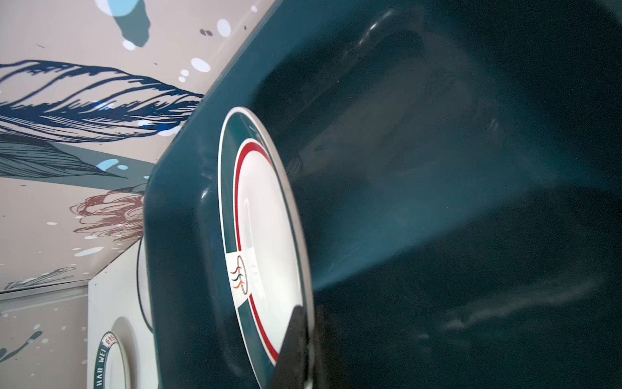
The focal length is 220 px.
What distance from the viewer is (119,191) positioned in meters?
0.314

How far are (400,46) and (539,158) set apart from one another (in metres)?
0.115

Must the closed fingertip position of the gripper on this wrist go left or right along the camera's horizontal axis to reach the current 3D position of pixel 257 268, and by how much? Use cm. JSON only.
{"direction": "left", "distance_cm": 4.6}

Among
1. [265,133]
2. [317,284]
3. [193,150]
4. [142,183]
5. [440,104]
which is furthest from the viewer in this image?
[142,183]

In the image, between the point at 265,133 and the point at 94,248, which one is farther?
the point at 94,248

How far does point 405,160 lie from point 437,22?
89mm

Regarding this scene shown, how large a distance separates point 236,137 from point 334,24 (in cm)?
11.0

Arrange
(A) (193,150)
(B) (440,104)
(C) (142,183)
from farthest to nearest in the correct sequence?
(C) (142,183) → (A) (193,150) → (B) (440,104)

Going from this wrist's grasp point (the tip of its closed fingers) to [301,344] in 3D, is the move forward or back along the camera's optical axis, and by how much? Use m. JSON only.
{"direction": "back", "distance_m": 0.023}

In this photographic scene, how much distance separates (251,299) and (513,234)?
7.73 inches

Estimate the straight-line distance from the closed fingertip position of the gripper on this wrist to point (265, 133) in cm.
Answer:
8.1

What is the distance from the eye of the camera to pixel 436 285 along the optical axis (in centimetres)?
14.5

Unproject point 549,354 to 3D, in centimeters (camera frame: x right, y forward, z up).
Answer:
(12.6, 11.4, -8.0)

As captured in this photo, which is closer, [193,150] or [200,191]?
[193,150]

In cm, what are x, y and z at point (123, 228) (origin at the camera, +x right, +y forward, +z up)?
(-35.4, 41.6, -6.5)

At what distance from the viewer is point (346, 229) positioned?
7.19 inches

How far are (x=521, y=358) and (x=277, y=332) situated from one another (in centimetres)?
14.6

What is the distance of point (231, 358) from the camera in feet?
0.766

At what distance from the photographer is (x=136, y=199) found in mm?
344

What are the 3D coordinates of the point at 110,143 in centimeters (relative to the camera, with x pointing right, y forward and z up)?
(-21.7, 23.8, 4.9)

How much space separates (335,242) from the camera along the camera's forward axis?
188 millimetres

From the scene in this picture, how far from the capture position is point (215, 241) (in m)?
0.275

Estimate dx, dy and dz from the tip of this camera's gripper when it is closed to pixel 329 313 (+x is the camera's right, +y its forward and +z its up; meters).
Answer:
(0.018, 0.091, -0.046)

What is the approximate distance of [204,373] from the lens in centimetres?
21.4

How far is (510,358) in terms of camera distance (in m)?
0.123

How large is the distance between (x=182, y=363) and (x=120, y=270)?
15.76 inches

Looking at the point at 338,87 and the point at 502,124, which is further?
the point at 338,87
